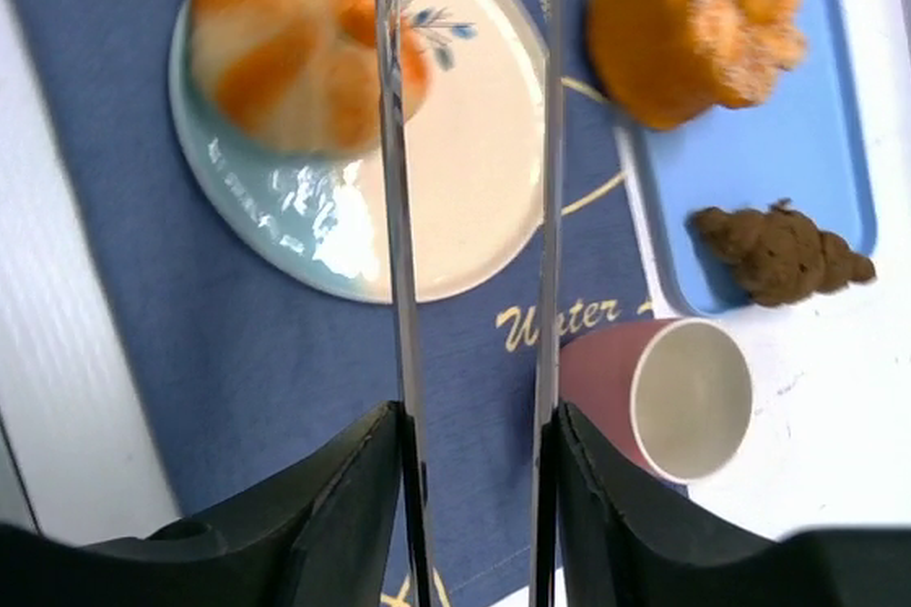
1. how much to nudge the hand left or right for the bread located at (x=282, y=13)
A: left by 9.3 centimetres B: right by 9.3 centimetres
A: left by 9.3 centimetres
2. Forward gap along the approach axis between gripper tips and the bread located at (x=282, y=13)?
A: 20.5 centimetres B: 9.6 centimetres C: 4.5 centimetres
A: 20.5 centimetres
